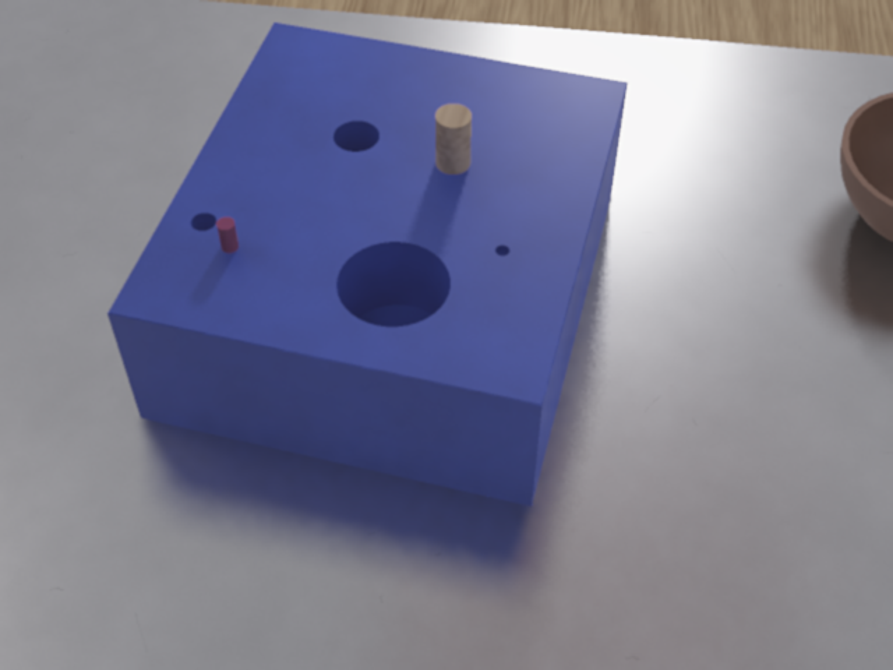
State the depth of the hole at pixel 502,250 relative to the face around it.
4 millimetres.
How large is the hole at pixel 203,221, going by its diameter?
10 millimetres.
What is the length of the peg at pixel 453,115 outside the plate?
25 millimetres.
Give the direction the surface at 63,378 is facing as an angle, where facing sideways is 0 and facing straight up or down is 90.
90°.
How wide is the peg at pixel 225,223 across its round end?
7 millimetres.
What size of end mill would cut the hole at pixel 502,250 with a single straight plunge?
6 millimetres.
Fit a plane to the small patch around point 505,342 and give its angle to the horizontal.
0°.
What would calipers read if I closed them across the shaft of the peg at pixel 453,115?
14 millimetres.
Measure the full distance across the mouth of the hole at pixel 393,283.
43 millimetres.
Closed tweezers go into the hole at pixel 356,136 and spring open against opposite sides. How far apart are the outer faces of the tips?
20 millimetres.
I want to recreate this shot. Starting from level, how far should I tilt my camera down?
51°.
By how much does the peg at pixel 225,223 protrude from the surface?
13 millimetres.
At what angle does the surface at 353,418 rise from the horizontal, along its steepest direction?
90°.
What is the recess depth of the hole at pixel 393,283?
38 millimetres.
